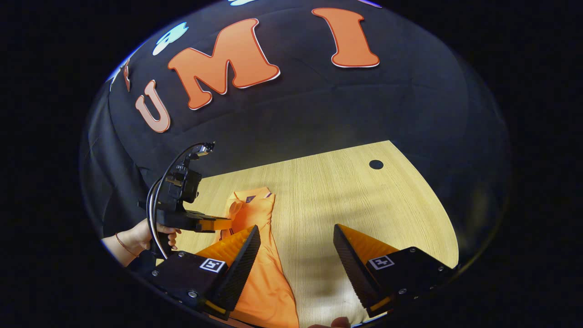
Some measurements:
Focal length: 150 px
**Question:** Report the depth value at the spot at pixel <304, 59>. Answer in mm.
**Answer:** 301

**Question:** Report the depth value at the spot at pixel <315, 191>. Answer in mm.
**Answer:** 455

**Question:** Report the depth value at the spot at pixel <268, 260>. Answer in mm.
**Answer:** 289

